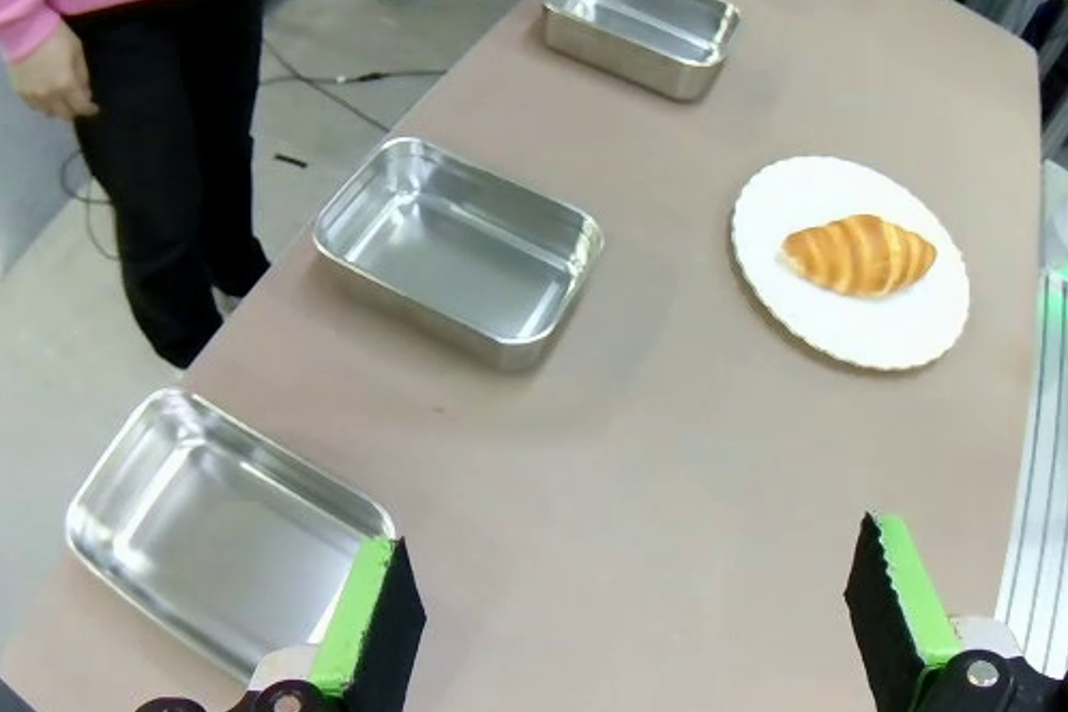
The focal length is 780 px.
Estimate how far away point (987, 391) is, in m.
0.599
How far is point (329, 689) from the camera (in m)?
0.106
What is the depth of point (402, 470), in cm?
49.4
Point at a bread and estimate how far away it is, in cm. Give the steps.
Pixel: (858, 256)
Opposite edges: (859, 215), (859, 297)
Span in pixels = 297 - 215 = 82 px
Physical span ≈ 6.8 cm
Distance from the camera = focal length · physical span / span in pixels = 780 · 6.8 / 82 = 64.7 cm
